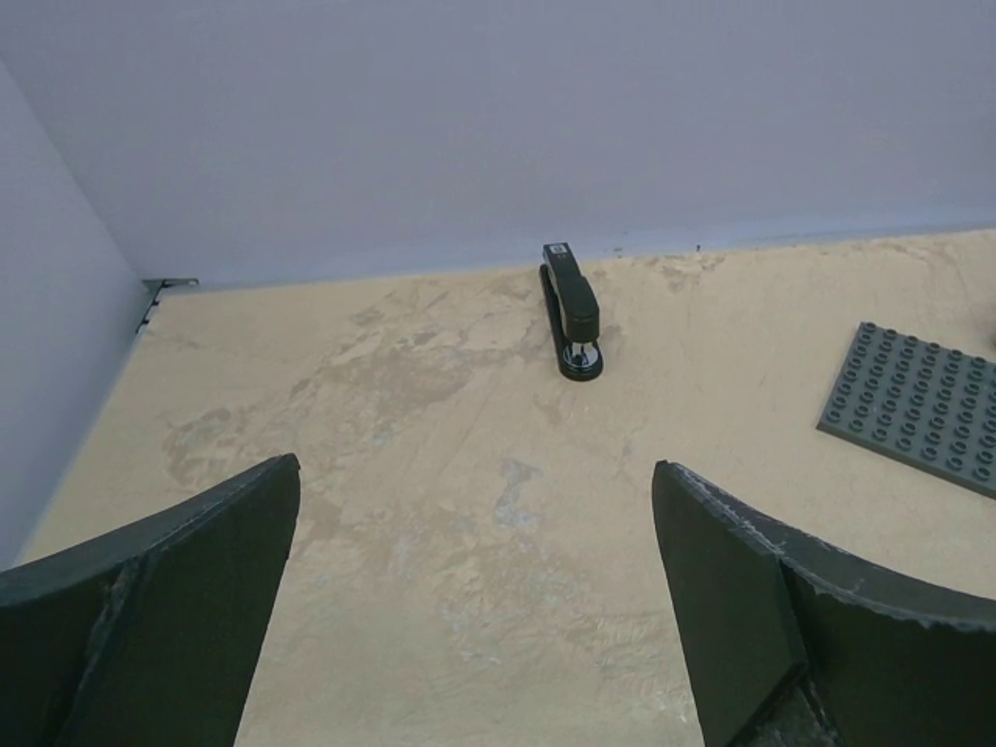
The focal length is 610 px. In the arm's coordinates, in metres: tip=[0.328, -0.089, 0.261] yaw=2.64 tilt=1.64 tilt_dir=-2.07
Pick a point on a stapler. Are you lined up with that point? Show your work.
Stapler: pixel (571, 307)
Going straight down, the gripper lands: below the image
Offset right in the image ≈ 0.045 m
Offset up in the image ≈ 0.286 m
Image right, in the arm's axes = (cos(yaw), sin(yaw)) = (cos(2.64), sin(2.64)) = (-0.877, 0.481)
Image up, in the arm's axes = (-sin(yaw), cos(yaw)) = (-0.481, -0.877)
Move = offset right × image right + offset up × image up = 0.045 × (-0.877, 0.481) + 0.286 × (-0.481, -0.877) = (-0.177, -0.229) m
Goal = tip + move = (0.328, -0.089) + (-0.177, -0.229) = (0.151, -0.318) m
Distance to move = √((-0.177)² + (-0.229)²) = 0.289 m
Lined up (within 0.02 m)? 0.289 ≥ 0.02, so no
